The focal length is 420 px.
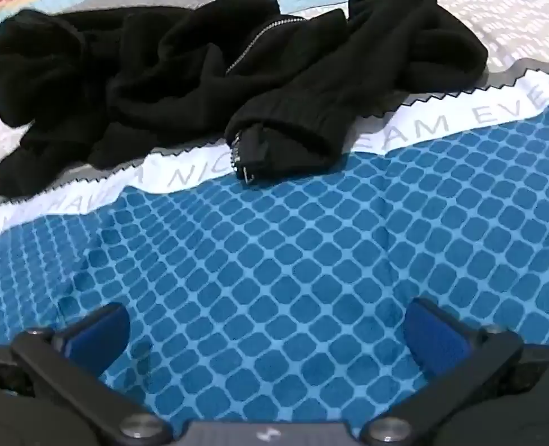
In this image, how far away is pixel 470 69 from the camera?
0.213 m

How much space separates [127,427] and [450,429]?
49 millimetres

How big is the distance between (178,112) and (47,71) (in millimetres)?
111

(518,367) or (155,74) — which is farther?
(155,74)

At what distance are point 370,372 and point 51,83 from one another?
27.4 cm

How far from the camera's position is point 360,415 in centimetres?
11.8

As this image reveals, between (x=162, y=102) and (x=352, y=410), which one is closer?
(x=352, y=410)

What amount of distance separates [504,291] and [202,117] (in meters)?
0.195

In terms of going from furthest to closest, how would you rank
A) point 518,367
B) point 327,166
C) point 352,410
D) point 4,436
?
point 327,166 → point 352,410 → point 518,367 → point 4,436

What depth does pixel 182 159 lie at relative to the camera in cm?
24.9

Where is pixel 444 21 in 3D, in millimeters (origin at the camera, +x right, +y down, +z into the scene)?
(108, -127, 229)

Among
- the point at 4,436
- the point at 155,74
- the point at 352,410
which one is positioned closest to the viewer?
the point at 4,436

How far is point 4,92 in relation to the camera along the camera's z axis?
25.4 cm

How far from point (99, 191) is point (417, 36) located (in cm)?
21.9

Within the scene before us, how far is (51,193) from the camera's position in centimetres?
27.6

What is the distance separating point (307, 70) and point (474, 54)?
100 mm

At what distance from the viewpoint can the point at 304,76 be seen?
22.7 centimetres

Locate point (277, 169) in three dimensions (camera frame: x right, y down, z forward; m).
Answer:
(0.002, -0.026, 0.203)

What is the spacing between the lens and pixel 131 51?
10.04 inches

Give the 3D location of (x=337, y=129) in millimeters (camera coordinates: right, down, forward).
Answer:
(31, -46, 203)

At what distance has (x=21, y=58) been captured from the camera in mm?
252

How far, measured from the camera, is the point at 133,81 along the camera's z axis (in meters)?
0.254

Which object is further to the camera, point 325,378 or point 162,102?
point 162,102
